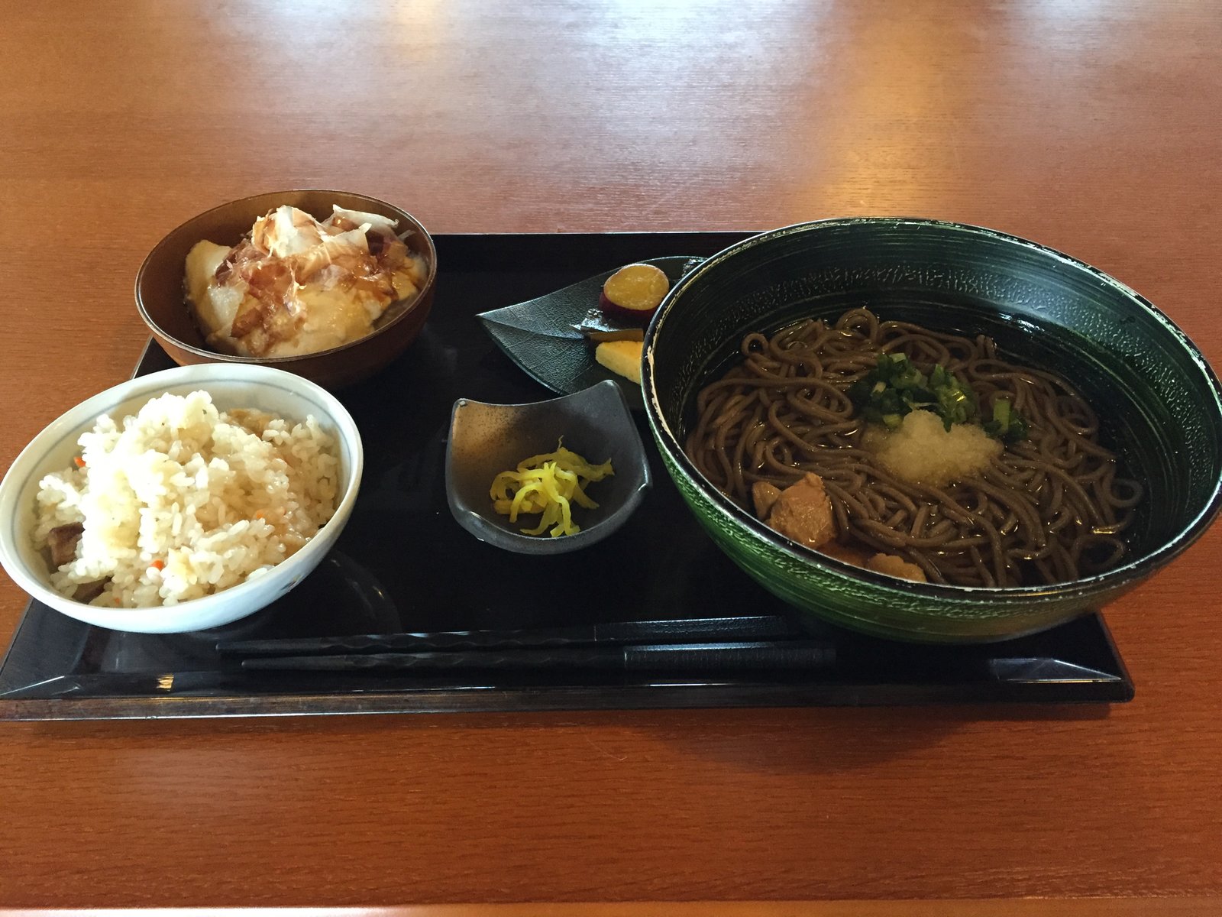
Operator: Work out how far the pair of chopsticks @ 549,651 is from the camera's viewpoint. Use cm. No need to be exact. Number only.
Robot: 33
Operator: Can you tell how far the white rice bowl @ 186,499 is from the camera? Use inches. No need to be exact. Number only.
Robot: 14
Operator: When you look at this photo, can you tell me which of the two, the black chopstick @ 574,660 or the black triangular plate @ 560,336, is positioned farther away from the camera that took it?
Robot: black triangular plate
